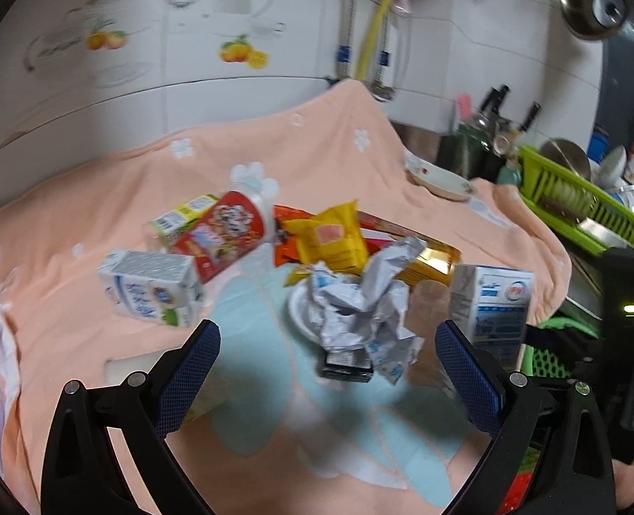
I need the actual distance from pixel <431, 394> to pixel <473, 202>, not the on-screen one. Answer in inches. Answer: 20.2in
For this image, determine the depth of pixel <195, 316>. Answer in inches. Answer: 10.0in
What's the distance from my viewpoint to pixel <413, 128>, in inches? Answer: 27.5in
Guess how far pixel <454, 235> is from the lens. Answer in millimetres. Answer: 414mm
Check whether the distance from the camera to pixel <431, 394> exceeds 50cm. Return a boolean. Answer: False
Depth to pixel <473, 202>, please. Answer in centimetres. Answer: 55.7cm
